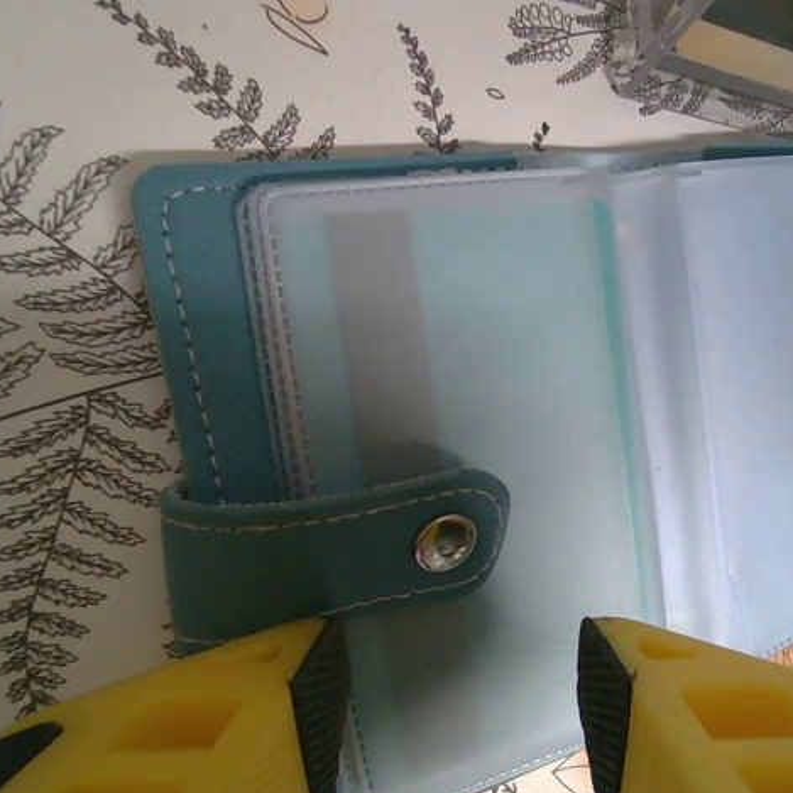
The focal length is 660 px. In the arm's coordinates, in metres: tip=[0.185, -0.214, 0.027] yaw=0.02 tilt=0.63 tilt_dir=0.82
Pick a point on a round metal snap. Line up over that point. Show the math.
Round metal snap: at (447, 540)
Where the gripper would land: (447, 637)
Offset right in the image ≈ -0.006 m
Offset up in the image ≈ 0.018 m
Image right, in the arm's axes = (cos(yaw), sin(yaw)) = (cos(0.02), sin(0.02)) = (1.000, 0.020)
Image up, in the arm's axes = (-sin(yaw), cos(yaw)) = (-0.020, 1.000)
Move = offset right · image right + offset up · image up = -0.006 · (1.000, 0.020) + 0.018 · (-0.020, 1.000) = (-0.006, 0.018) m
Goal = tip + move = (0.185, -0.214) + (-0.006, 0.018) = (0.179, -0.196) m
Length of the move = √((-0.006)² + 0.018²) = 0.019 m
Lined up before the move (within 0.02 m)? 0.019 < 0.02, so yes
